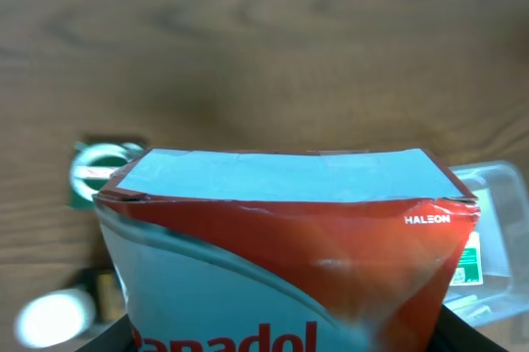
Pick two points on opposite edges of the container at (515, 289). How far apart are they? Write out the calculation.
Physical size ≈ 19.0 cm
Edges: (467, 165), (506, 317)
Apparent size = √((506 − 467)² + (317 − 165)²) = 157 px
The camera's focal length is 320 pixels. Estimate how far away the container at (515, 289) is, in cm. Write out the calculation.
Depth = focal length × physical size / apparent size = 320 × 19.0 / 157 = 38.7 cm
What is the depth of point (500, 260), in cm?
39.1
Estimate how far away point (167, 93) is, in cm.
34.8
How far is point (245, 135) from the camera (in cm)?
35.6
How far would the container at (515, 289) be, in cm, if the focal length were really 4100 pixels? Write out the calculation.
Depth = focal length × physical size / apparent size = 4100 × 19.0 / 157 = 496.2 cm
